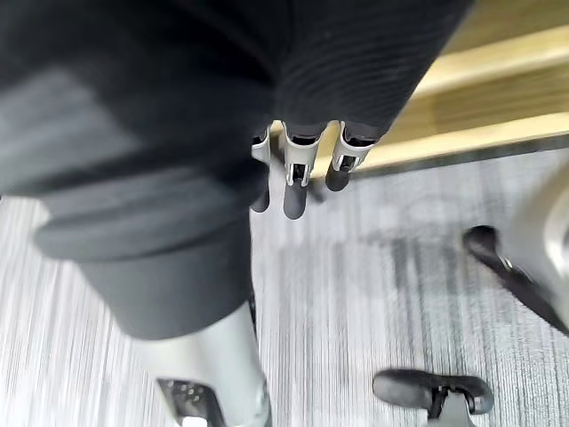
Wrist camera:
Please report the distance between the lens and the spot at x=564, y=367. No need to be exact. 0.42 m
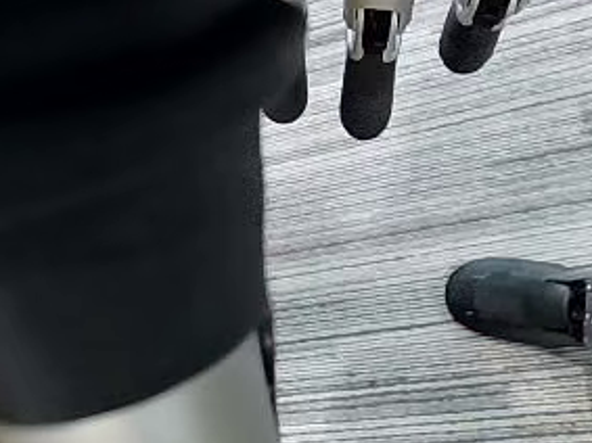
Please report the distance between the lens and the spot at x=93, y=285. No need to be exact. 0.06 m
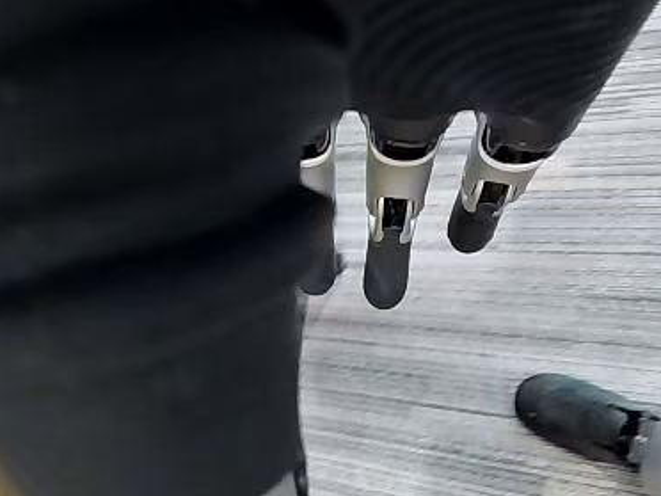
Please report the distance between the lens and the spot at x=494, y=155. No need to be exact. 0.14 m
